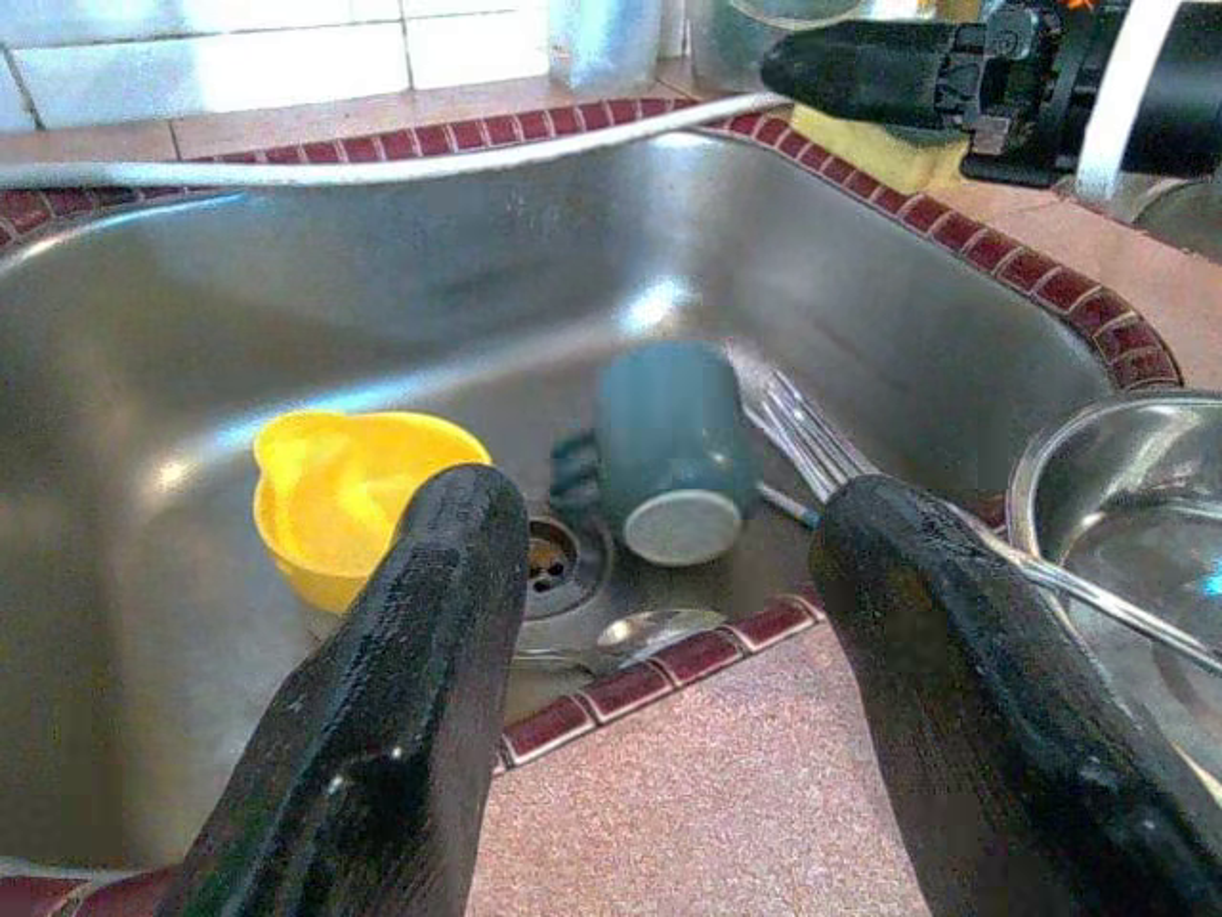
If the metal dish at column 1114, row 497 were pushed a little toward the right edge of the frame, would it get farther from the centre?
yes
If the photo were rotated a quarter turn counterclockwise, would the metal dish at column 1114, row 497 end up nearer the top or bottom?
top
